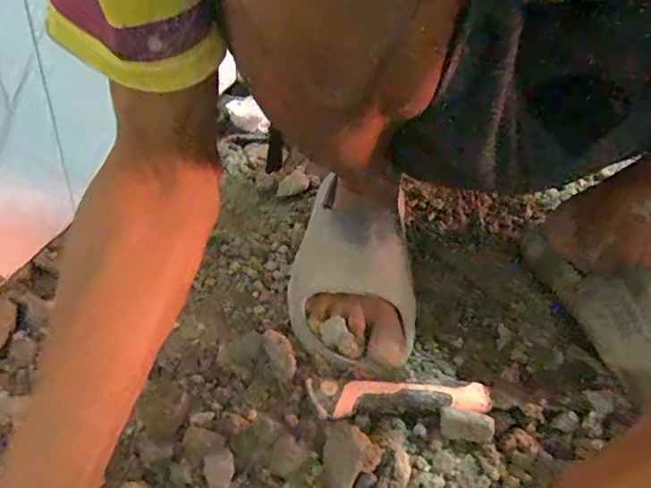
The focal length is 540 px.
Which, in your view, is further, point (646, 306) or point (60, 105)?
point (60, 105)

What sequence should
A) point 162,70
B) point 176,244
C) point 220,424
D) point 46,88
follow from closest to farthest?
point 162,70
point 176,244
point 220,424
point 46,88

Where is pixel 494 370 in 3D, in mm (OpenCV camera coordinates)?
(164, 122, 524)

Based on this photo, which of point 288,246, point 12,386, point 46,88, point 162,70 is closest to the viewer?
point 162,70

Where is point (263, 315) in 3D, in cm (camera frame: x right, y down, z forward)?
(-6.3, 7.3, 55.1)

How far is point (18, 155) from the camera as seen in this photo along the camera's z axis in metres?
0.504

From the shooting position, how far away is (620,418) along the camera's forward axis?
451 millimetres

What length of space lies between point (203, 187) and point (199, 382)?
17.9 cm

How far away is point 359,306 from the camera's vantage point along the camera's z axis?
51.8cm

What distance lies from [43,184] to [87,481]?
331mm

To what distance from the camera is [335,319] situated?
0.503m

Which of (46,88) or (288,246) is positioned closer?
(46,88)

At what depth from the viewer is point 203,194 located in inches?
15.16

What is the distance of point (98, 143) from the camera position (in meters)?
0.600

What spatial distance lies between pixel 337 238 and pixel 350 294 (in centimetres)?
6.7

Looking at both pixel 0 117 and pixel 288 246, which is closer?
pixel 0 117

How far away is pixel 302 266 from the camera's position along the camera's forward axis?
56.4cm

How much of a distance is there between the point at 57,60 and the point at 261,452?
0.413m

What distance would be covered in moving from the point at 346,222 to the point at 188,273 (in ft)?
0.745

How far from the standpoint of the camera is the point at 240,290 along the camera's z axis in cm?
57.2

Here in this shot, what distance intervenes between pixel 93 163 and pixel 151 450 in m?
0.336

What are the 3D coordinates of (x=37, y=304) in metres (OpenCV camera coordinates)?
(-0.274, 0.057, 0.514)

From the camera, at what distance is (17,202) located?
0.515 metres
